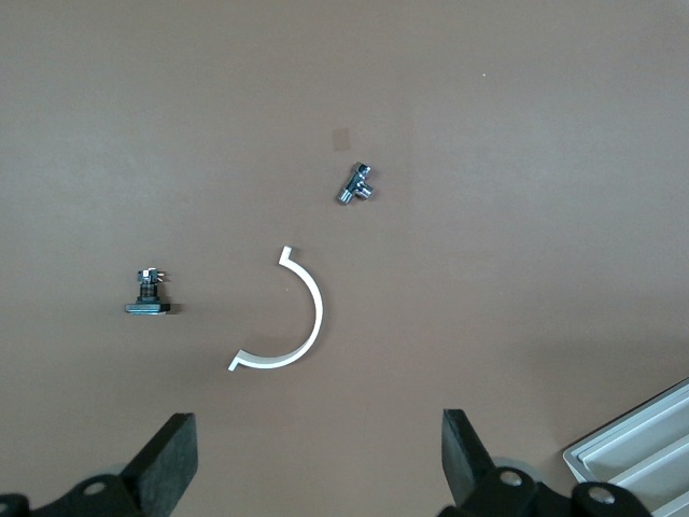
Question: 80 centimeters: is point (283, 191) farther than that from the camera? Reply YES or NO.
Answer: NO.

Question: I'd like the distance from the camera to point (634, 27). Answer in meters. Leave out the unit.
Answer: 0.562

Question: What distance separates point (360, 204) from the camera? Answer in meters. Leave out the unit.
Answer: 0.587

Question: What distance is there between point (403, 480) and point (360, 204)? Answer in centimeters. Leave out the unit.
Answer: 41.8

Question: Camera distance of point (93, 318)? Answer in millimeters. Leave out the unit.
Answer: 604

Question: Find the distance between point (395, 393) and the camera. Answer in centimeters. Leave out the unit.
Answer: 61.3

